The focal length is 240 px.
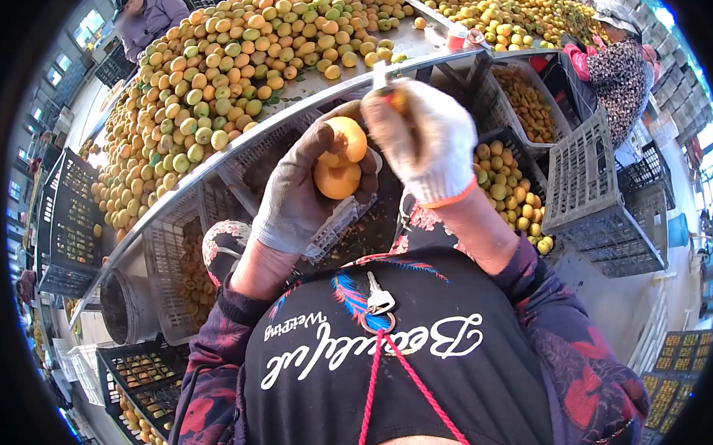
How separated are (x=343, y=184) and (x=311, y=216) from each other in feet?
0.15

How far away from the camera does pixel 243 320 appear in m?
0.23

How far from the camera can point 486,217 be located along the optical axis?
0.21 m

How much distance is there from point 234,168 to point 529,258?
0.95 m

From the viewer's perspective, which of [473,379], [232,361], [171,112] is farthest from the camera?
[171,112]

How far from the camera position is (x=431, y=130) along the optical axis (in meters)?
0.17

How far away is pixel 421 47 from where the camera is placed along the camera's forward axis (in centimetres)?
56.3

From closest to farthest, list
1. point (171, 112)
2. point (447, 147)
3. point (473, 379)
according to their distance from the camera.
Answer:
1. point (473, 379)
2. point (447, 147)
3. point (171, 112)

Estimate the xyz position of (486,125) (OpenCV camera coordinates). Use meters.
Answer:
(0.551, -0.418, 0.845)

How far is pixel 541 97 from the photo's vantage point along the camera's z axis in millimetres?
725

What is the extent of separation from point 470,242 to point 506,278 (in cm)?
5.9

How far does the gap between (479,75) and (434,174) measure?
0.92 meters

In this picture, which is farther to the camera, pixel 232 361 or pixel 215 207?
pixel 215 207

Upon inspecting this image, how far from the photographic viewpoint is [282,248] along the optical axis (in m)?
0.24

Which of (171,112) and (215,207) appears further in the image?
(215,207)

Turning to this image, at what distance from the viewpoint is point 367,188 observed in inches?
9.35

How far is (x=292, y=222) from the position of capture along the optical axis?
0.745 feet

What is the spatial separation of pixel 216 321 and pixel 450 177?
293 mm

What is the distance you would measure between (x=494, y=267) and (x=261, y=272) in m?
0.25

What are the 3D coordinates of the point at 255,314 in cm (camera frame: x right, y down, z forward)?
(-11.0, 9.8, 22.5)

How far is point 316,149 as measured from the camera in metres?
0.20

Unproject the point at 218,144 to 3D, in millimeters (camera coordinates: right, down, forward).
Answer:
(-317, -176, 456)
